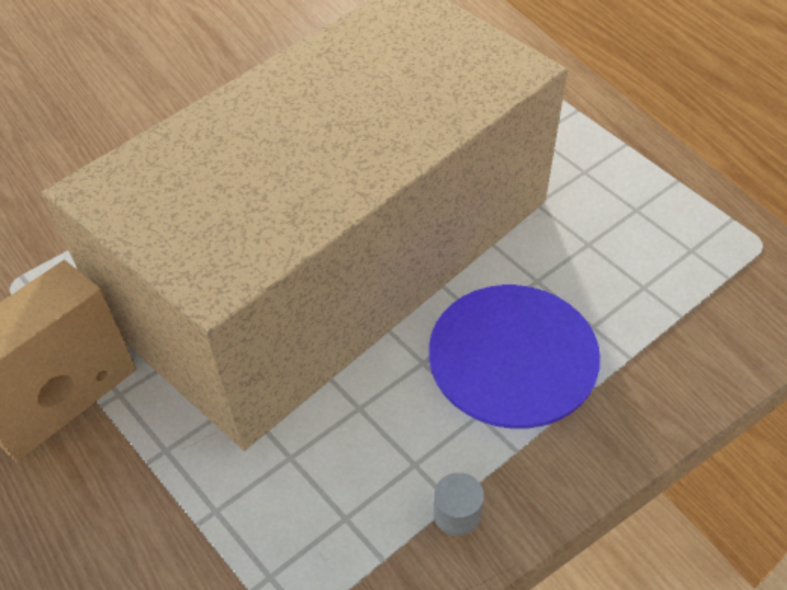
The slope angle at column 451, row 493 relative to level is 0 deg.
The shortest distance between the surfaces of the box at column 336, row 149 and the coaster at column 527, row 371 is 1.4 centimetres.
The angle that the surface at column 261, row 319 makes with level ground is 90 deg.
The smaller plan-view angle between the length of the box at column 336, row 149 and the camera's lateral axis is 46 deg.
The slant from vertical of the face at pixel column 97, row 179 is 90 deg.
